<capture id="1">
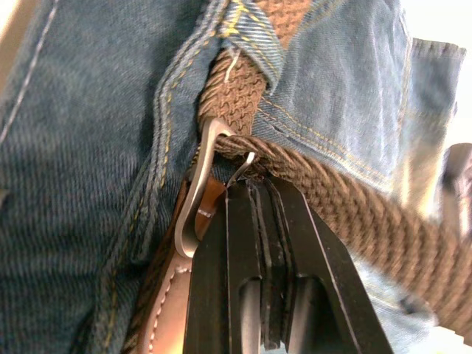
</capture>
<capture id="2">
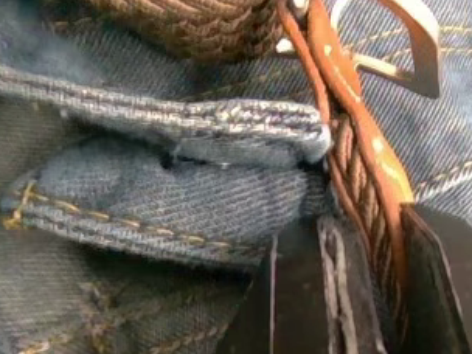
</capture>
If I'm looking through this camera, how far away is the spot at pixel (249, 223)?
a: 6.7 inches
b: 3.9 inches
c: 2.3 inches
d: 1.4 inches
b: 3.9 inches

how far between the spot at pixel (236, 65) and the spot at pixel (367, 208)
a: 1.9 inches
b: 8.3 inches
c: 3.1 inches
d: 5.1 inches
a: 1.9 inches

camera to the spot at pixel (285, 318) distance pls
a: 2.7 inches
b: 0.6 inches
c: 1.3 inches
a: 2.7 inches

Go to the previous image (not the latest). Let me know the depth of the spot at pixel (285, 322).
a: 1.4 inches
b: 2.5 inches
b: 2.5 inches

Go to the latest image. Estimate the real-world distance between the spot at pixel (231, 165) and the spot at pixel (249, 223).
0.4 inches

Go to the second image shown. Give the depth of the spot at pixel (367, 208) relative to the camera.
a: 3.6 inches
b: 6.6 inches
a: 3.6 inches

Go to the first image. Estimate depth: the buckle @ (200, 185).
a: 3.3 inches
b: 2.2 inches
a: 3.3 inches

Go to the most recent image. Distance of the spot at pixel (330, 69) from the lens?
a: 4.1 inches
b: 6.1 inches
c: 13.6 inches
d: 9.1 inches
a: 4.1 inches

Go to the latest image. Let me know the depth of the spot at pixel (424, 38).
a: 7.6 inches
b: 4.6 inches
b: 4.6 inches

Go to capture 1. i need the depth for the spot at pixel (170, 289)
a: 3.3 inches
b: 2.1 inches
a: 3.3 inches

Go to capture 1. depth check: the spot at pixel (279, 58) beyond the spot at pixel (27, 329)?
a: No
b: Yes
b: Yes

